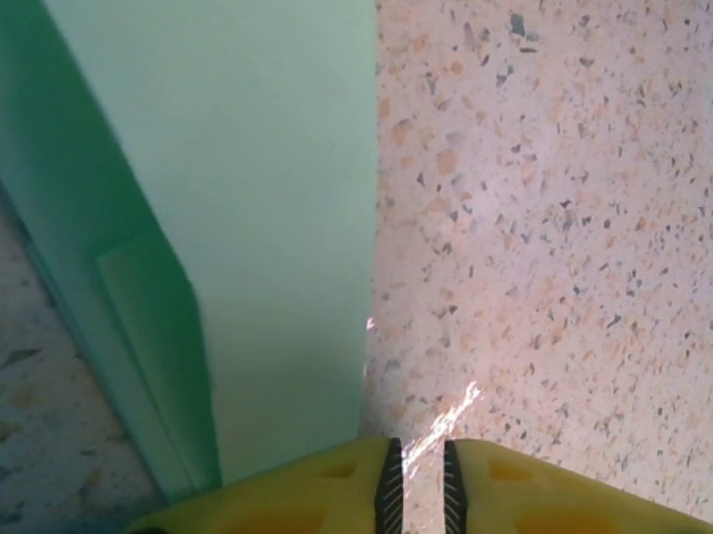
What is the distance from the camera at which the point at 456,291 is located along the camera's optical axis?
0.10 meters

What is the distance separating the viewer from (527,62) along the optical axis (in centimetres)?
10.2

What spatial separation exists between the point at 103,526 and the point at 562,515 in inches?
2.05

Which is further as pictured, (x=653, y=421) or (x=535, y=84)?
(x=653, y=421)

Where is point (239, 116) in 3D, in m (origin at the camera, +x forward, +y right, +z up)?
(0.073, -0.014, 0.018)

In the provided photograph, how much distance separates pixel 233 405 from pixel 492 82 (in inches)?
2.49

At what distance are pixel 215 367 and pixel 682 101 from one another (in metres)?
0.12

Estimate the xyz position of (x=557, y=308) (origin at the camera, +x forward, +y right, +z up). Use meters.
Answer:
(0.119, 0.040, -0.008)

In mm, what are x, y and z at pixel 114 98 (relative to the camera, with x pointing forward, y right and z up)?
(65, -25, 17)

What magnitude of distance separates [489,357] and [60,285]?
70mm

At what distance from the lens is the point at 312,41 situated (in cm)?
7.7

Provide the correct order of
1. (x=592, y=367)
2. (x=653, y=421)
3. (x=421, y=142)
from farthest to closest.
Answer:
(x=653, y=421) → (x=592, y=367) → (x=421, y=142)

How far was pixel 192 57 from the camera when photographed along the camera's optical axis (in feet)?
0.23

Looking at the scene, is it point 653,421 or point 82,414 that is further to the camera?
point 653,421

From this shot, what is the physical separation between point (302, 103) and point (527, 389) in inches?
2.79

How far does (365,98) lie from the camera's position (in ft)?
0.27

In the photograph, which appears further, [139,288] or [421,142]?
[421,142]

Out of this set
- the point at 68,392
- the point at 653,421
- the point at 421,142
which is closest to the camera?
the point at 68,392

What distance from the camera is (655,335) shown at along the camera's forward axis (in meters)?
0.14

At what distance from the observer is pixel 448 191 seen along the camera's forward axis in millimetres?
96

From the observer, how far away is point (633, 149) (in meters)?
0.13

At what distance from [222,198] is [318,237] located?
0.57 inches

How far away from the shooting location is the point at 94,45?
63 millimetres
